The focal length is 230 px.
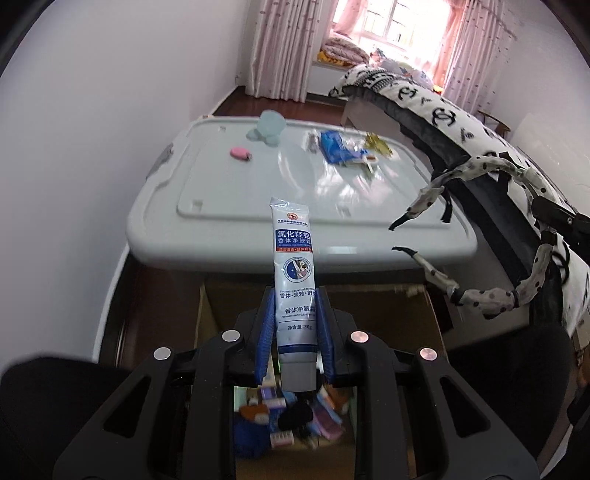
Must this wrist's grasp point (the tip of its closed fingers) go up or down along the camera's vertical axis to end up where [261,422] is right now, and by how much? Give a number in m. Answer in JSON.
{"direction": "down", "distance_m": 0.333}

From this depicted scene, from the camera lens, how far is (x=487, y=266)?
0.43 meters

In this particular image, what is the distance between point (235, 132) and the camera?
476 mm

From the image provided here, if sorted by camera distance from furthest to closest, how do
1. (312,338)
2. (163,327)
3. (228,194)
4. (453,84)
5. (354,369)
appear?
1. (453,84)
2. (163,327)
3. (228,194)
4. (312,338)
5. (354,369)

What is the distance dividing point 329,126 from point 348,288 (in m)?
0.47

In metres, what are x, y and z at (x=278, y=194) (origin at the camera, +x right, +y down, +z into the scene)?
(-0.029, -0.072, 0.350)

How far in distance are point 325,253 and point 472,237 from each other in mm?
347

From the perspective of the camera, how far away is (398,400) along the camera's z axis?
48 millimetres

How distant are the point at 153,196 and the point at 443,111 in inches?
32.97

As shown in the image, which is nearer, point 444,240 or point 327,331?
point 327,331

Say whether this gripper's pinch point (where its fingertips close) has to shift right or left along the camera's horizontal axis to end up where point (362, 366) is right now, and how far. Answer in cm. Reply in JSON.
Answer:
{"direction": "right", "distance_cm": 2.3}

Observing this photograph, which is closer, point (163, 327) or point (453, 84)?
point (163, 327)

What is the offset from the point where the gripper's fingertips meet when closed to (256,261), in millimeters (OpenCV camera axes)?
(-47, -10, 132)

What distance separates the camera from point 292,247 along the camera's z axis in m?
0.13

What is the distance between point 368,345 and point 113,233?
0.63 meters

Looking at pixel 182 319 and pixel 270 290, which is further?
pixel 182 319

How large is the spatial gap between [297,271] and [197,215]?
0.22 metres

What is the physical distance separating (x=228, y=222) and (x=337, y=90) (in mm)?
1569

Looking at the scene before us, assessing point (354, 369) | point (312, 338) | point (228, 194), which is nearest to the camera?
point (354, 369)

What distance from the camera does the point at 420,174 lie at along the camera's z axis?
0.52 metres

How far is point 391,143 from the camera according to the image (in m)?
0.61

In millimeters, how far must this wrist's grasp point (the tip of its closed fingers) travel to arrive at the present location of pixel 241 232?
174

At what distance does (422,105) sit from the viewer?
0.62 metres

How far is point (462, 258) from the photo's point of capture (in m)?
0.35

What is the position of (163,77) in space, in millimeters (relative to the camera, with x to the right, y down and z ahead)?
(-453, -554, 518)

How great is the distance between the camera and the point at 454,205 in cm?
44.0

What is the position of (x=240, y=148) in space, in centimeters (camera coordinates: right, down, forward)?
(-11.2, -18.3, 41.6)
